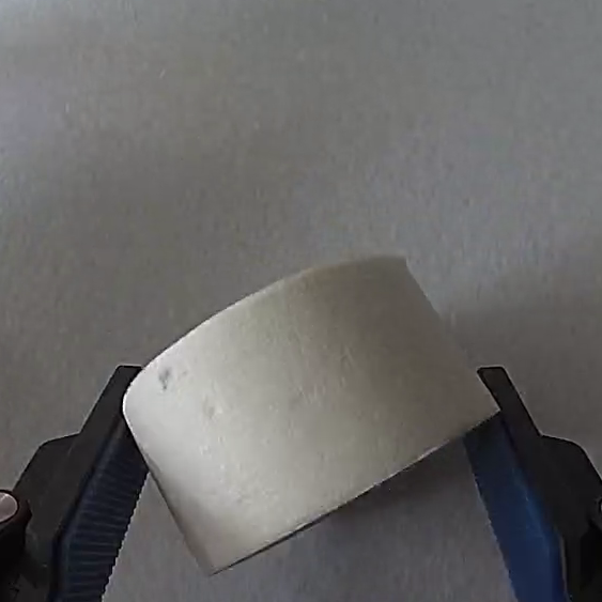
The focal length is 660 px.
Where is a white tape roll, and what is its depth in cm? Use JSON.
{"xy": [330, 379], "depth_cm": 7.9}
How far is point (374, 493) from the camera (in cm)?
11.9
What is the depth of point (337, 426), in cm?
7.6
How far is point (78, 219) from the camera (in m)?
0.155
